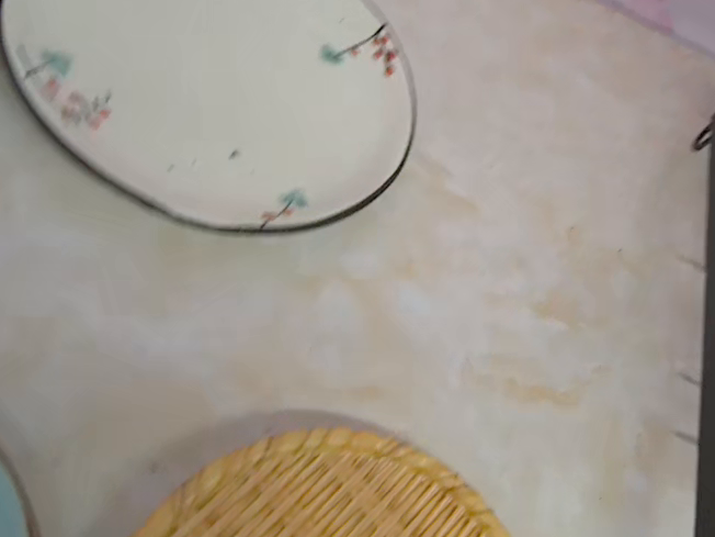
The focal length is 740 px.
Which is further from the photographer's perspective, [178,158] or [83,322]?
[178,158]

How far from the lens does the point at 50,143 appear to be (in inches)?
14.94

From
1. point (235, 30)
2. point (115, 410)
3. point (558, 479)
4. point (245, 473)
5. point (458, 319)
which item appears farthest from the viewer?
point (235, 30)

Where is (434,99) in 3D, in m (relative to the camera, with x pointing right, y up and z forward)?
(0.052, 0.100, 0.474)

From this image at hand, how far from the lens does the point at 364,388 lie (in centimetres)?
36.2

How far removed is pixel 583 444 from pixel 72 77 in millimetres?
304

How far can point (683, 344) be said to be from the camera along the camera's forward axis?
43.8 centimetres

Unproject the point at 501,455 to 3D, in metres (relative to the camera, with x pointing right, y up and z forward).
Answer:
(0.074, -0.089, 0.364)

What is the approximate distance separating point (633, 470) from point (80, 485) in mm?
265

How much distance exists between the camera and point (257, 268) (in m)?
0.379

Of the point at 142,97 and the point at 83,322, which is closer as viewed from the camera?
the point at 83,322

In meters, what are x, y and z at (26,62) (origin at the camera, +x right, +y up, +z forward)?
(-0.140, 0.085, 0.375)

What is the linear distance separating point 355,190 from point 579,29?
27.5 cm

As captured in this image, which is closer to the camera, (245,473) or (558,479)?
(245,473)

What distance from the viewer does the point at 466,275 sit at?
1.359ft

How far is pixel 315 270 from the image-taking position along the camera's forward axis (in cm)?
38.7

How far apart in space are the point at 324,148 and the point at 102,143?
10.8 centimetres

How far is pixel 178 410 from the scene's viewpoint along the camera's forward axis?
1.091 ft

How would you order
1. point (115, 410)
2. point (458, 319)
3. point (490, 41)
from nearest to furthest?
point (115, 410)
point (458, 319)
point (490, 41)

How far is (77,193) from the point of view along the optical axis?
14.57 inches

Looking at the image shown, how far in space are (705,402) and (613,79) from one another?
0.265 metres

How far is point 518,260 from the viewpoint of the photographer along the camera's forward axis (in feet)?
1.411

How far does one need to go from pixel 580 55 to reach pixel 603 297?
202 millimetres
